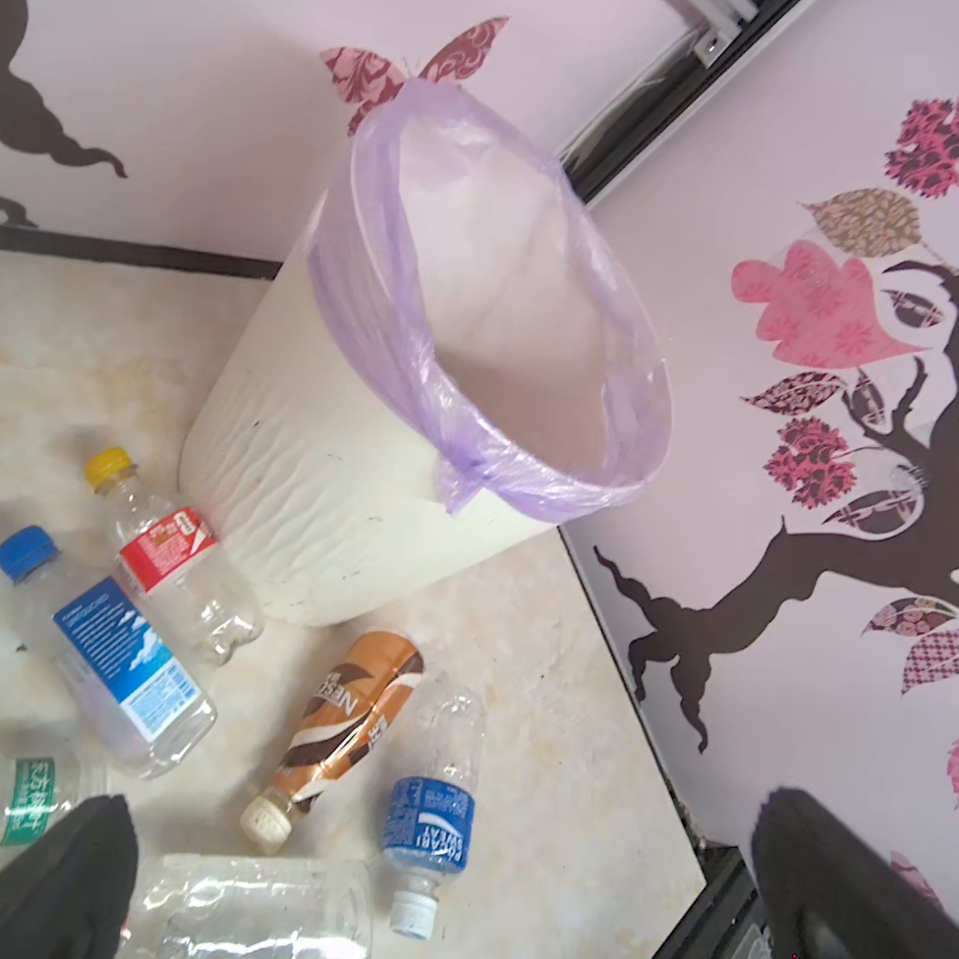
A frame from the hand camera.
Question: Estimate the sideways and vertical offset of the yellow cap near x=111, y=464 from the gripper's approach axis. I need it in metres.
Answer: left: 0.22 / down: 0.12

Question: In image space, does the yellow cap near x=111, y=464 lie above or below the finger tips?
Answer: above

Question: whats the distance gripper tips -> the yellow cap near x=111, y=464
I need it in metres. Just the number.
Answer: 0.42

